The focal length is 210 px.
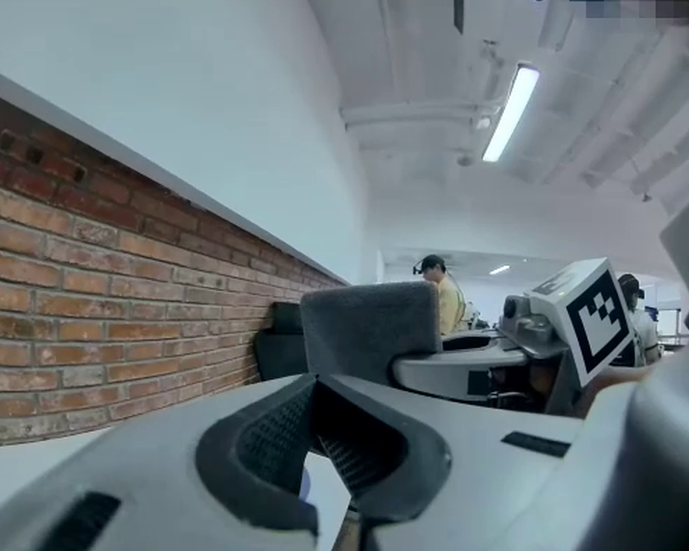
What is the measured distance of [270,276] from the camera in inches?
42.23

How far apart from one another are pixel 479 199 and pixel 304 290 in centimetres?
265.8

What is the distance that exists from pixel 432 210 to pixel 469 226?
1.785 ft

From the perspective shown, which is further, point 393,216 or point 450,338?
point 393,216

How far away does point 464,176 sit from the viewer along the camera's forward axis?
2421 mm

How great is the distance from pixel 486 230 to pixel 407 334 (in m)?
3.12

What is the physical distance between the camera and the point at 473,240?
8.652 feet

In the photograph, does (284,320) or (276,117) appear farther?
(284,320)

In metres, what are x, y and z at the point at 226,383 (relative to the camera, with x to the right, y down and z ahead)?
(-0.498, 0.474, 0.764)

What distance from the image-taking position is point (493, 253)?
8.422ft

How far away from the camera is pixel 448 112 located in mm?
1552

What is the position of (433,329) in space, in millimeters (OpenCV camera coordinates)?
(71, 42, 162)

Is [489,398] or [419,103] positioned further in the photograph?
[419,103]

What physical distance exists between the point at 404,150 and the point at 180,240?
2.35 metres

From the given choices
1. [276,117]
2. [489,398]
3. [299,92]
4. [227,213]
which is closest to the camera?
[489,398]

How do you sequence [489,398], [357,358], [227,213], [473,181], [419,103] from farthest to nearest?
1. [473,181]
2. [419,103]
3. [227,213]
4. [357,358]
5. [489,398]

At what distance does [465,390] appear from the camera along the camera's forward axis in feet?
0.45

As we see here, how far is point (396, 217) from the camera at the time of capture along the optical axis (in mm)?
2910

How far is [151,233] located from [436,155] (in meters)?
2.62

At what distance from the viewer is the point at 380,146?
2.10m

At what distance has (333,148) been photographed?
1461mm

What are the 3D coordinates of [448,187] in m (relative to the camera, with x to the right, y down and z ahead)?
(1.473, -1.212, 2.720)

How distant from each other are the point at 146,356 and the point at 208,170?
0.57m
